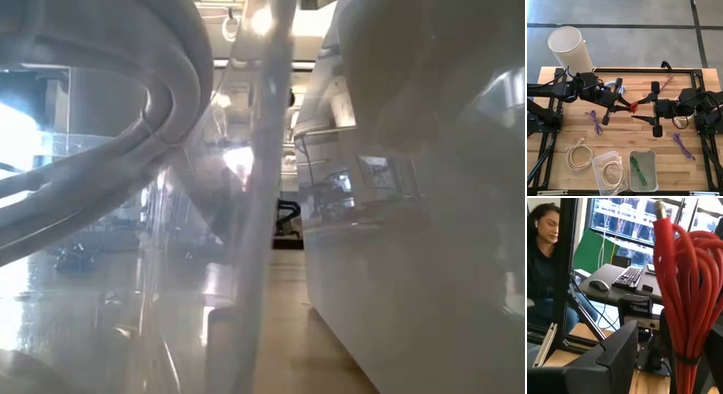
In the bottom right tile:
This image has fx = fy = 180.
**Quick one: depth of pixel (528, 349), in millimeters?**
1831 mm.

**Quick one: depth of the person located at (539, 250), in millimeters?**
1278 mm.

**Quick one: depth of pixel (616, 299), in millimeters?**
1035 mm.

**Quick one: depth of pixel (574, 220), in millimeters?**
527 mm.

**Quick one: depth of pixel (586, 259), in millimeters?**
3149 mm.

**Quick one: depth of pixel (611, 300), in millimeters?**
1026 mm.

